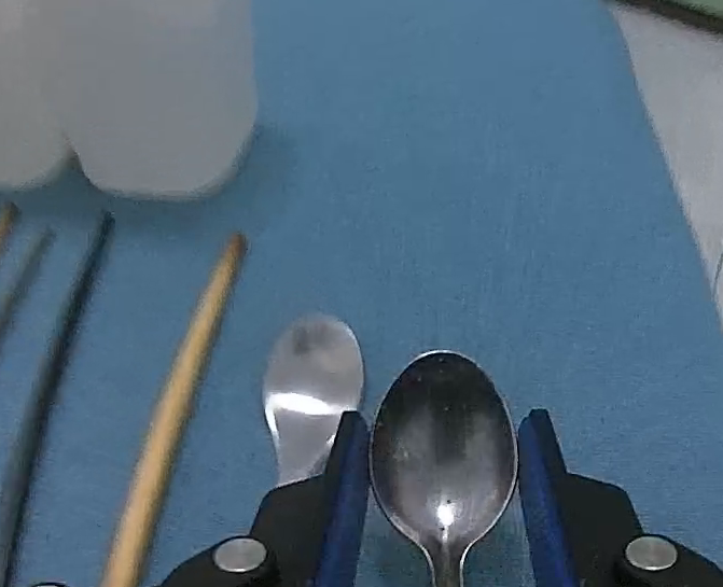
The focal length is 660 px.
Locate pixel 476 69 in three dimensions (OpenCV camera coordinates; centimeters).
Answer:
(5.2, -10.4, 29.4)

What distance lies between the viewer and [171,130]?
0.218 meters

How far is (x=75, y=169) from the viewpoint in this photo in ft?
0.831

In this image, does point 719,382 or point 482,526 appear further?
point 719,382

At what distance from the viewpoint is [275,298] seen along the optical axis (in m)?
0.203

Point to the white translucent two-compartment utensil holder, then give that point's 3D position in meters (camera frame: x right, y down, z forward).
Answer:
(86, 31), at (-0.090, -0.081, 0.188)

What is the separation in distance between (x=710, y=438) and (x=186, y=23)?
0.650ft

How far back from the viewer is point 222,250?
0.218 meters

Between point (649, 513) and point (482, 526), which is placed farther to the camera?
point (649, 513)

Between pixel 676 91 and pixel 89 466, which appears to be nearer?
pixel 89 466

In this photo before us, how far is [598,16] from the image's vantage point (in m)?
0.339

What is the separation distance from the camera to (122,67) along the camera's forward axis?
197 millimetres

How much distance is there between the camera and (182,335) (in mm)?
195

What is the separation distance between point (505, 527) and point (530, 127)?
16.9 centimetres

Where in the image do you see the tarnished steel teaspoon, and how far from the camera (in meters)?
[443, 451], 0.132 meters

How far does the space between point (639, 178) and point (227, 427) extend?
175mm

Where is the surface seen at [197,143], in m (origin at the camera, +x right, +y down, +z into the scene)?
(-0.058, -0.052, 0.225)

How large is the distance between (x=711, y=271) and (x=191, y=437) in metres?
0.906

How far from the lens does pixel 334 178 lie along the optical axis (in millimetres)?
241
